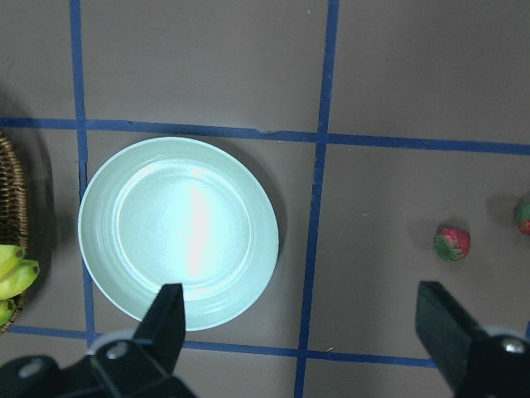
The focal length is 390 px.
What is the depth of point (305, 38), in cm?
35.7
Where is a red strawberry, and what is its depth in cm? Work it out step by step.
Location: (453, 240)
Edge pixels: (452, 228), (452, 260)
Span in pixels = 260 - 228 = 32 px
Real span ≈ 3.1 cm
Distance from the camera = focal length * real span / span in pixels = 390 * 3.1 / 32 = 37.8 cm
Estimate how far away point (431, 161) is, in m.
0.38
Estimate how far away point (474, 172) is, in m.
0.38
